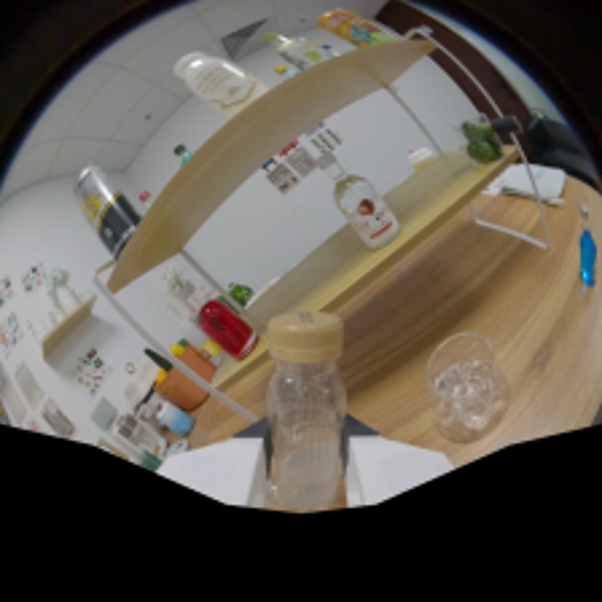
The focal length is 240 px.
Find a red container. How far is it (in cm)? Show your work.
Pixel: (229, 326)
Edge pixels: (214, 340), (239, 315)
Size in pixels = √((239 - 214)² + (340 - 315)²) = 35 px
Actual size ≈ 3.7 cm
Depth = focal length × actual size / size in pixels = 240 × 3.7 / 35 = 25.4 cm
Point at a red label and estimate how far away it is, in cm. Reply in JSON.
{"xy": [366, 216], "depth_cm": 18.5}
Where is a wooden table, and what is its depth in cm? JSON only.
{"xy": [444, 315], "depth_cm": 28.9}
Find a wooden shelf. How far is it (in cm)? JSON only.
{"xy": [288, 127], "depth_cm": 22.2}
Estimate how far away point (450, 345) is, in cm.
17.5
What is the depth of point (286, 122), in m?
0.198
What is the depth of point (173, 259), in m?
1.654
